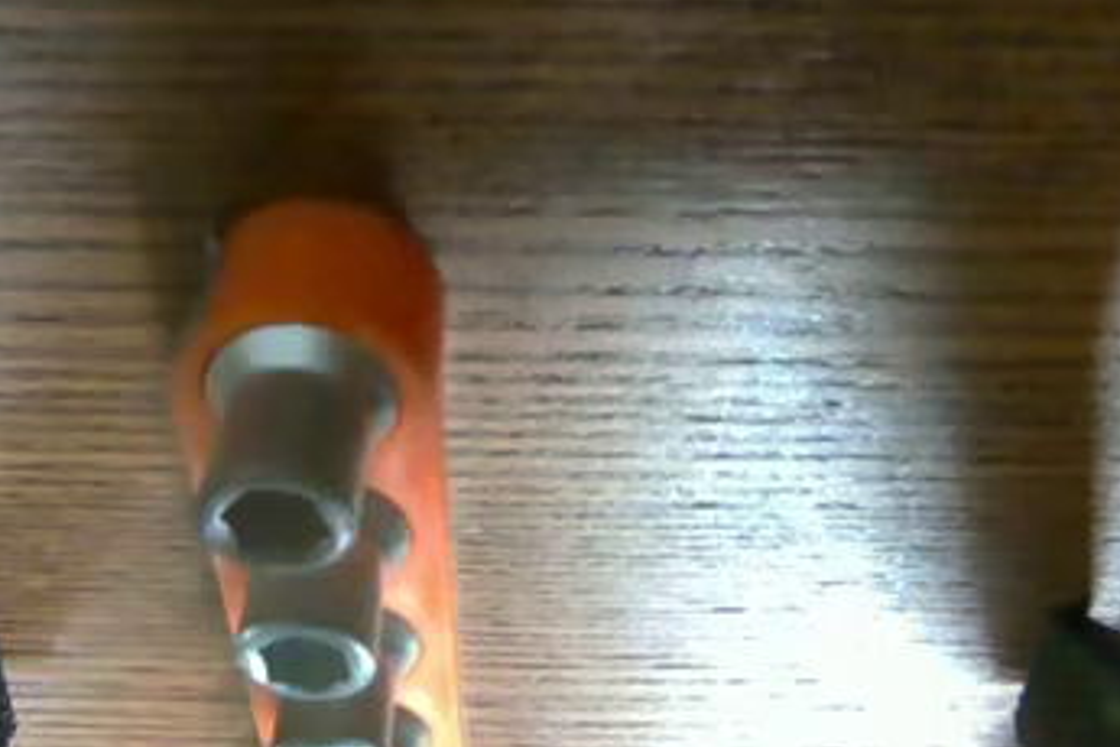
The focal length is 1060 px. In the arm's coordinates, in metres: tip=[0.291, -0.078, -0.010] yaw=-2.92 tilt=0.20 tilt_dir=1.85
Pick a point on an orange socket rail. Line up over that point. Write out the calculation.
Orange socket rail: pixel (326, 264)
Where the gripper would land: (498, 644)
Gap right in the image ≈ -0.011 m
Gap up in the image ≈ 0.047 m
Image right, in the arm's axes = (cos(yaw), sin(yaw)) = (cos(-2.92), sin(-2.92)) = (-0.976, -0.220)
Image up, in the arm's axes = (-sin(yaw), cos(yaw)) = (0.220, -0.976)
Move = gap right * image right + gap up * image up = -0.011 * (-0.976, -0.220) + 0.047 * (0.220, -0.976) = (0.021, -0.043) m
Target = tip + move = (0.291, -0.078) + (0.021, -0.043) = (0.312, -0.121) m
Distance to move = sqrt(0.021^2 + (-0.043)^2) = 0.048 m
Lined up before the move (within 0.02 m)? 0.048 >= 0.02, so no
